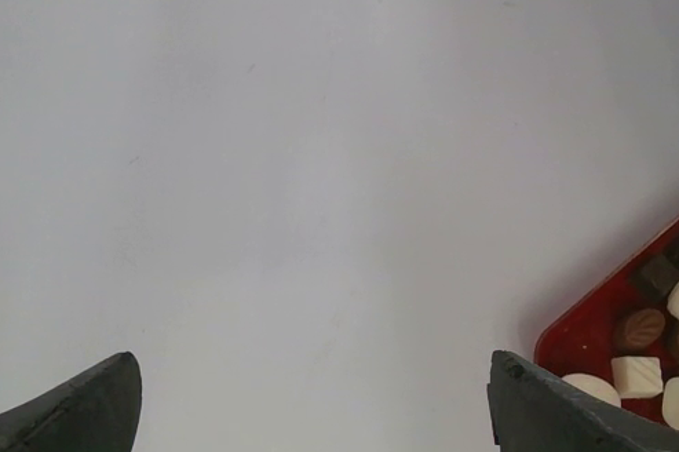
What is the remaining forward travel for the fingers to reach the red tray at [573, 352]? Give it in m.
0.141 m
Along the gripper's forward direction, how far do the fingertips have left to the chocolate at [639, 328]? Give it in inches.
5.9 in
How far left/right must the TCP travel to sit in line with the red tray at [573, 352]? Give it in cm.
right 17.4 cm
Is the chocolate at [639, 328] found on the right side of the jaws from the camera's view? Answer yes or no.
yes
